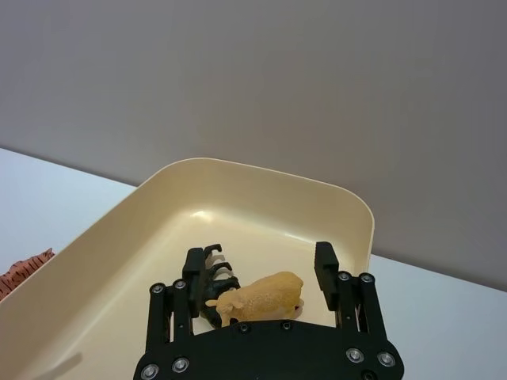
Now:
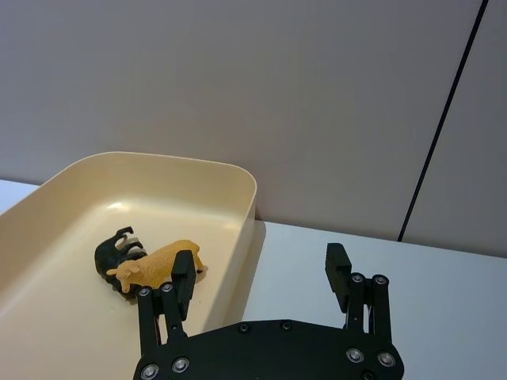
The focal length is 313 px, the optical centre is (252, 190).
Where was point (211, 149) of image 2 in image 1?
[317, 165]
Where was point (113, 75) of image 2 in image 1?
[219, 77]
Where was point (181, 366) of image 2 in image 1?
on the gripper
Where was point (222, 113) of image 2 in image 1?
[340, 128]
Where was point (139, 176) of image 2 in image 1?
[227, 186]
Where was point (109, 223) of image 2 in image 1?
[192, 234]
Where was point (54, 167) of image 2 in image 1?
[136, 166]
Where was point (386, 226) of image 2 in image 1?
out of view
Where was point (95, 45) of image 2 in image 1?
[205, 43]
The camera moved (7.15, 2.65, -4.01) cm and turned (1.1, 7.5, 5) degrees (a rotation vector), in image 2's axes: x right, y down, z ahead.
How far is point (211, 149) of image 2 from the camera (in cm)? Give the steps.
Match in image 1: (317, 165)
Lens distortion: small
Corrected for the turn = (317, 165) rotated by (-1.1, -7.5, -5) degrees = (273, 168)
Shift in x = 273 − 211 = 62 px
Pixels from centre = 273 − 252 = 21 px
Depth = (focal length × move right − pixels from centre × move ahead) / shift = (313 × 7.15 − 21 × (-4.01)) / 62 = (2237.95 − (-84.21)) / 62 = 2322.16 / 62 = 37.5 cm
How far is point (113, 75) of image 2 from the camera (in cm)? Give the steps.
Match in image 1: (219, 77)
Lens distortion: small
Corrected for the turn = (219, 77) rotated by (-1.1, -7.5, -5) degrees = (167, 86)
Shift in x = 167 − 113 = 54 px
Pixels from centre = 167 − 252 = -85 px
Depth = (focal length × move right − pixels from centre × move ahead) / shift = (313 × 7.15 − (-85) × (-4.01)) / 54 = (2237.95 − 340.85) / 54 = 1897.1 / 54 = 35.1 cm
